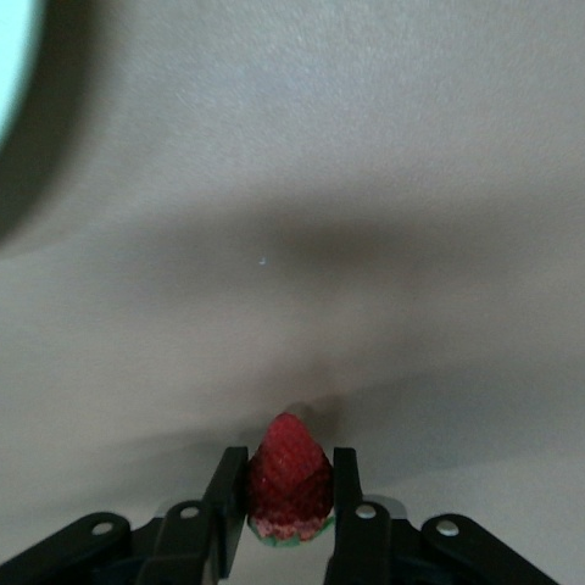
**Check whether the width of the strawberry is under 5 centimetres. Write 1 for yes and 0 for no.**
1

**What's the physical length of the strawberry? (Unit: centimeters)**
My estimate is 3.8 centimetres.

